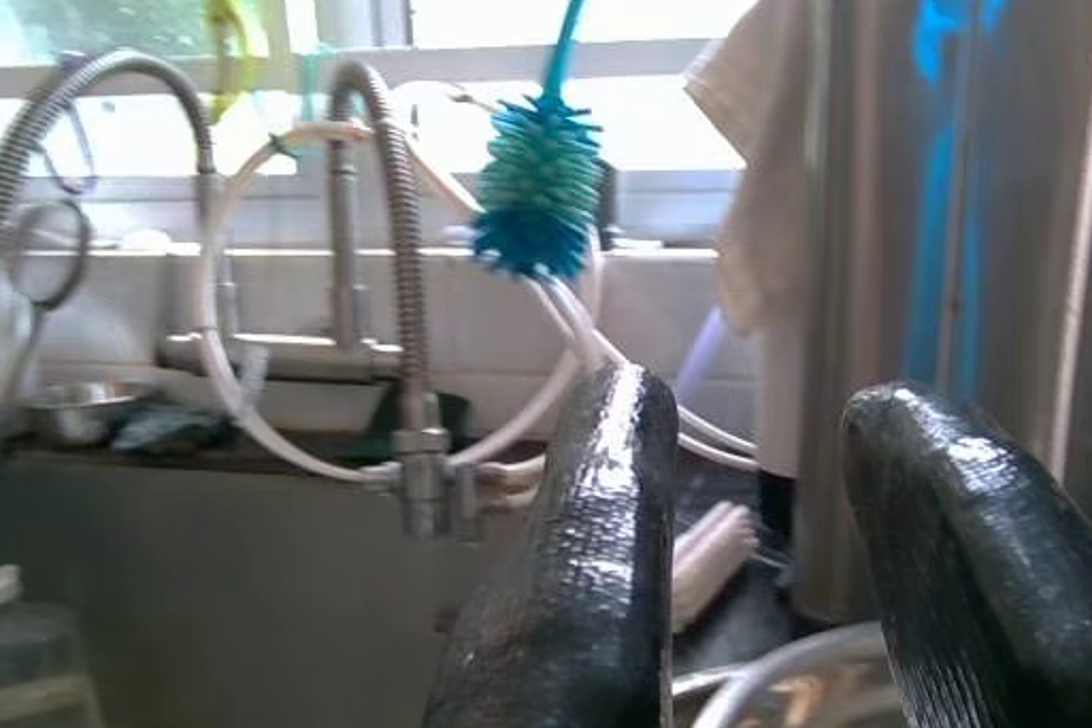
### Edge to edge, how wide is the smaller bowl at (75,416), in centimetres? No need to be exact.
7cm

